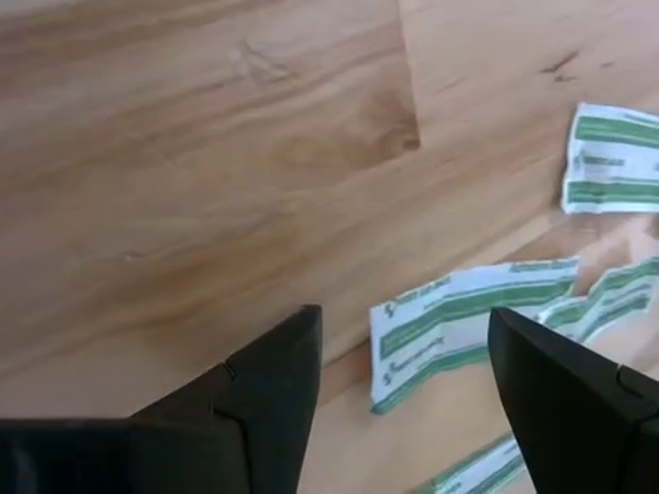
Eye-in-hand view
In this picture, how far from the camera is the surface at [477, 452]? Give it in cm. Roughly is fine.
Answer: Looks like 16 cm.
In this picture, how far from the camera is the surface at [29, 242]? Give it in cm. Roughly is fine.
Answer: Looks like 8 cm.
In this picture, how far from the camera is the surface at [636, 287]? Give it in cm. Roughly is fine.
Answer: Looks like 16 cm.
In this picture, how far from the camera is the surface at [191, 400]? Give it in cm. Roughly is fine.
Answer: Looks like 6 cm.
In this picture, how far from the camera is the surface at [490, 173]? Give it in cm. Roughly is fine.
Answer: Looks like 11 cm.
